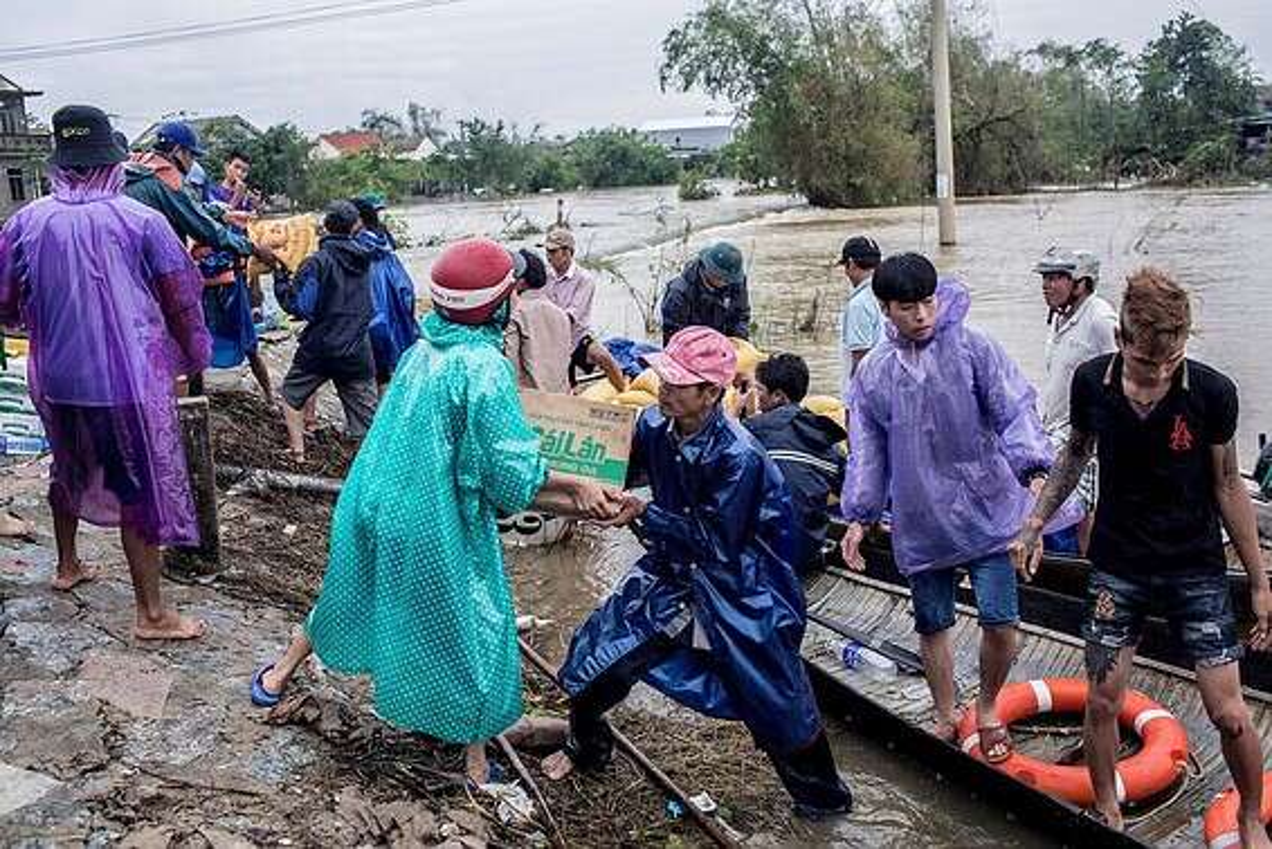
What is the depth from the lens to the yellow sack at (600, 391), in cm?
875.0
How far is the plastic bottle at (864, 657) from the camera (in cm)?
603.3
